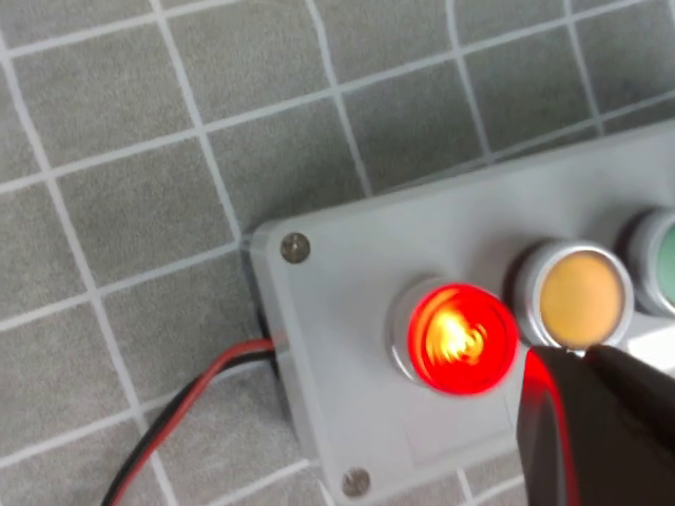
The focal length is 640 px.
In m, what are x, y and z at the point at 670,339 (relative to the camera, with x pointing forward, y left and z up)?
(0.169, -0.089, -0.021)

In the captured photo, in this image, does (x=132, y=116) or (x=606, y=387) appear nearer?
(x=606, y=387)

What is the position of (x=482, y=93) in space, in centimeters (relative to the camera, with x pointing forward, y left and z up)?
(23.1, -5.5, 6.1)

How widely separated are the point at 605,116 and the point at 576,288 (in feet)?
0.39

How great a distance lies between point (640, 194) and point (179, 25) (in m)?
0.15

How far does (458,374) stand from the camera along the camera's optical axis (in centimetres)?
14.0

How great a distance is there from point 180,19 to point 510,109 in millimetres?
119

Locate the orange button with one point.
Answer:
[579,295]

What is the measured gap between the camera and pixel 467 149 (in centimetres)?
22.9

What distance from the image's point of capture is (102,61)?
20.3 centimetres

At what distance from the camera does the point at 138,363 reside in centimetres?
20.3

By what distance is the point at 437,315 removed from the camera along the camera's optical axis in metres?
0.14

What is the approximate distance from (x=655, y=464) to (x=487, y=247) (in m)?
0.08

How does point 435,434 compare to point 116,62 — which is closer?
point 435,434

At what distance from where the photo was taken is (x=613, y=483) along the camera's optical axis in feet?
0.24

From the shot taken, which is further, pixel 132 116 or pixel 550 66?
pixel 550 66

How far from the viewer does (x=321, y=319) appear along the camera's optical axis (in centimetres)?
14.7

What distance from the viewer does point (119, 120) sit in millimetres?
204
